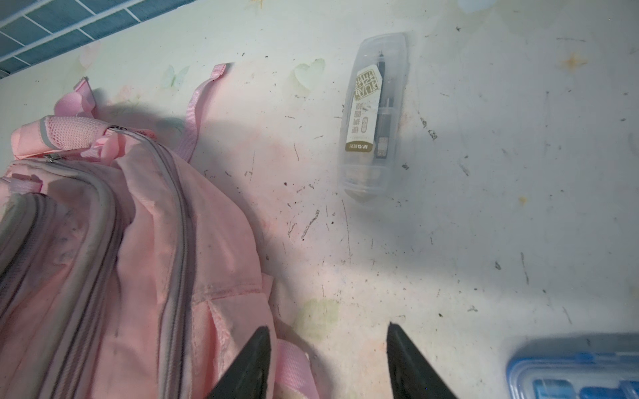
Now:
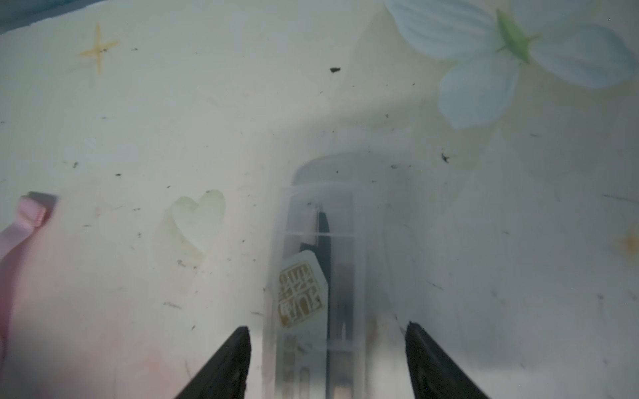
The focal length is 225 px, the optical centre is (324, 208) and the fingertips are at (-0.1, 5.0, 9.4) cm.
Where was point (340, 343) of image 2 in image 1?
[385, 109]
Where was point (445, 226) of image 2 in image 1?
[454, 64]
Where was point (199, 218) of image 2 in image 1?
[309, 73]
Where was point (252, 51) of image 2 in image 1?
out of view
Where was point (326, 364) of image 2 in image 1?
[376, 117]
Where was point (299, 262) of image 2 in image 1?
[367, 70]
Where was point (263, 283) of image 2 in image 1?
[342, 102]
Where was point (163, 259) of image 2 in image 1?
[287, 95]
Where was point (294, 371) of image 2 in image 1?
[359, 119]
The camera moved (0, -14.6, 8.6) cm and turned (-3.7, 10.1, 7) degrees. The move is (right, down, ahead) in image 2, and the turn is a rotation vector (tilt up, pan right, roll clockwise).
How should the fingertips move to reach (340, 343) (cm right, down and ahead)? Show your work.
Same point in image 1: (385, 109)
Lens distortion: small
Without the rotation = (385, 109) rotated by (3.7, -10.1, -7) degrees = (332, 90)
Parallax in y = 90 - 343 = -253 px
Pixels from centre = 90 - 208 = -118 px
Depth = (focal length · move down - pixels from centre · move ahead) / parallax = (225 · (-14.6) - (-118) · 8.6) / (-253) = (-3285 - (-1014.8)) / (-253) = -2270.2 / (-253) = 9.0 cm
Right of the camera ≈ 0.6 cm
Down from the camera ≈ 5.0 cm
Offset = (right, down, depth) - fingertips = (0.6, 5.0, 9.0) - (-0.1, 5.0, 9.4) = (0.7, 0.0, -0.4) cm
Between the fingers? yes
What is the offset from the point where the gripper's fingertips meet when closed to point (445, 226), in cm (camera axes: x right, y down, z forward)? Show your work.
Same point in image 1: (454, 64)
Lens distortion: small, but non-square pixels can throw off triangulation
Estimated depth ≈ 11.0 cm
Right of the camera = (x - centre x) · depth / focal length = (445 - 324) · 11.0 / 225 = 5.9 cm
Down from the camera = (y - centre y) · depth / focal length = (226 - 208) · 11.0 / 225 = 0.9 cm
Offset = (right, down, depth) - fingertips = (5.9, 0.9, 11.0) - (-0.1, 5.0, 9.4) = (6.0, -4.1, 1.6) cm
Between the fingers? no
